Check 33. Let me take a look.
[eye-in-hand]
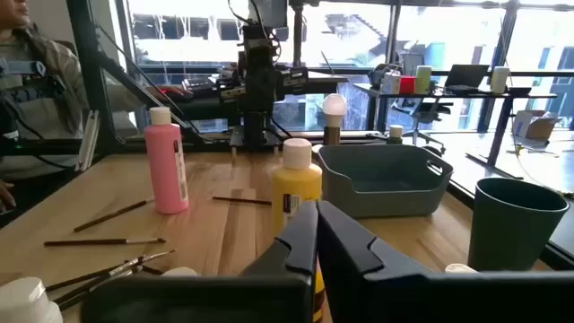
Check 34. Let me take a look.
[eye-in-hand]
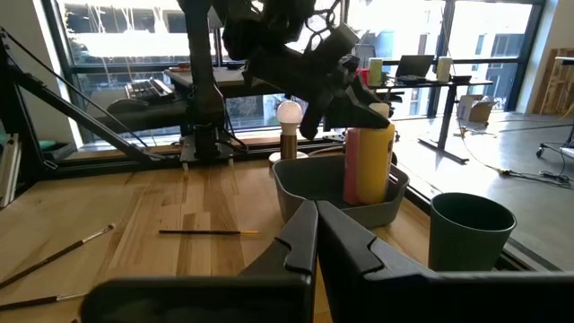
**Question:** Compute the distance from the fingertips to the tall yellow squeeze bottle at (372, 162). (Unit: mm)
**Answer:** 331 millimeters

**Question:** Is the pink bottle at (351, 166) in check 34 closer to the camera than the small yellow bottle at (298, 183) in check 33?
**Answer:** No

